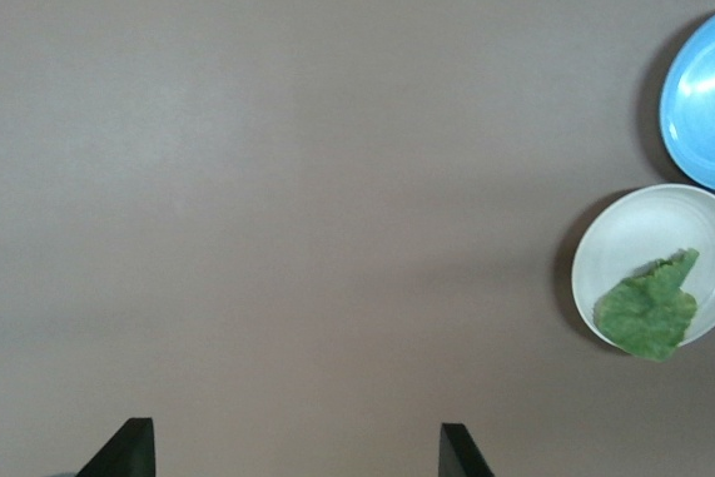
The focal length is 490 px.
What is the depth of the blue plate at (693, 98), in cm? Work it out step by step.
True size ≈ 15.0 cm
Edges: (692, 34), (692, 178)
Size in pixels = 178 − 34 = 144 px
Distance = focal length × true size ÷ size in pixels = 490 × 15.0 ÷ 144 = 51.0 cm
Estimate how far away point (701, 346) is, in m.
0.60
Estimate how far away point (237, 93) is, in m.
0.54
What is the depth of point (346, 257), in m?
0.58
